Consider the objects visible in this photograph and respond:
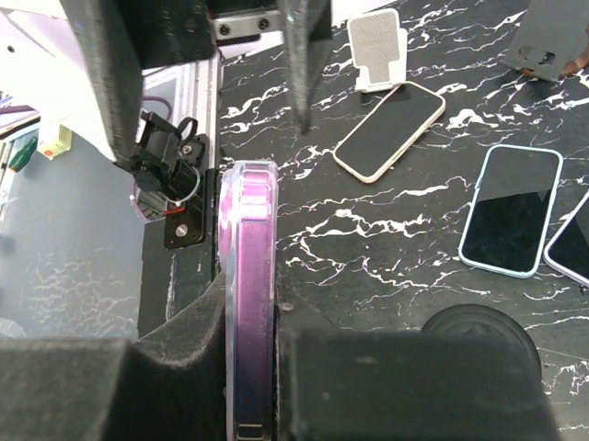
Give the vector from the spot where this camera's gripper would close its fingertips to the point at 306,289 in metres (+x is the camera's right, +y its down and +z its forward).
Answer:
(0.028, 0.067, 0.347)

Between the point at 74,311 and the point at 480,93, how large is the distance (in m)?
0.674

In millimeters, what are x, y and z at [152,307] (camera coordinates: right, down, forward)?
(-205, 125, 565)

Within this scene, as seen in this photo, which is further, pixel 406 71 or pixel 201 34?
pixel 406 71

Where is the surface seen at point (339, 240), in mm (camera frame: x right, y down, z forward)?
(56, 25, 507)

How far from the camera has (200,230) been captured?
0.586 m

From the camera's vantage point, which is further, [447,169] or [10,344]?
[447,169]

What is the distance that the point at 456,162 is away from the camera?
49.6cm

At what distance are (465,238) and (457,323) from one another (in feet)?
0.315

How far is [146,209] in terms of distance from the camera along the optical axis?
25.43 inches

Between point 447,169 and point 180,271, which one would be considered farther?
point 180,271

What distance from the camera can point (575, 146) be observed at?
455mm

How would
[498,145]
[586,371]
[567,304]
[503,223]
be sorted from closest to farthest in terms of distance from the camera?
[586,371] < [567,304] < [503,223] < [498,145]

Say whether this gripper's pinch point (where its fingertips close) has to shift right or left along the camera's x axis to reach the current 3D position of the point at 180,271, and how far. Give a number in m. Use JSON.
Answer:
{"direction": "left", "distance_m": 0.152}

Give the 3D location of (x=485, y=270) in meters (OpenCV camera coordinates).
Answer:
(0.203, 0.054, 0.432)

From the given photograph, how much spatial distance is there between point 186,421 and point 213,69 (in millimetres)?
766

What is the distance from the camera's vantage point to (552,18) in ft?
1.538

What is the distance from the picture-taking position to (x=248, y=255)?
8.8 centimetres

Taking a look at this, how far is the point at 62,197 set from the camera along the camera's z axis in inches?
29.35

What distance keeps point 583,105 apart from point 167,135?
509 millimetres

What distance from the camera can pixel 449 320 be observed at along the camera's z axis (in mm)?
416

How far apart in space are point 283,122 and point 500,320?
0.400 metres

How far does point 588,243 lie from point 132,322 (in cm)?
56.4

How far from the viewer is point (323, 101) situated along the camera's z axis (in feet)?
2.003

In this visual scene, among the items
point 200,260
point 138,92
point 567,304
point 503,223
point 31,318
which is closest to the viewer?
point 138,92

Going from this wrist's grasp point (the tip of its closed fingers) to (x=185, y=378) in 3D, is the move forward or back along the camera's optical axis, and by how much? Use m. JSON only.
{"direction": "back", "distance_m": 0.105}

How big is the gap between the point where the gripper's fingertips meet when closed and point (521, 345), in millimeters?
348
